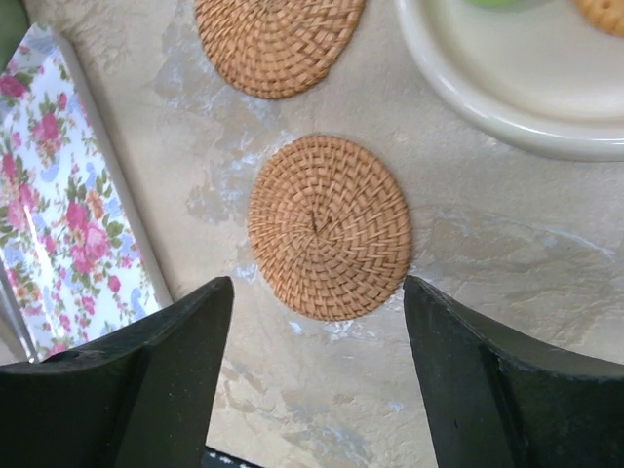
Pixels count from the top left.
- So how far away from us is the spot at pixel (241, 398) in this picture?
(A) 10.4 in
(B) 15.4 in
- A
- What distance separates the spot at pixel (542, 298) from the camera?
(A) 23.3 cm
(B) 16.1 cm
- B
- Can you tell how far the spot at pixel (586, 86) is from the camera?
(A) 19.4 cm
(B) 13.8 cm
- B
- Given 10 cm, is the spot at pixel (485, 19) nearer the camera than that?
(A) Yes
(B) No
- B
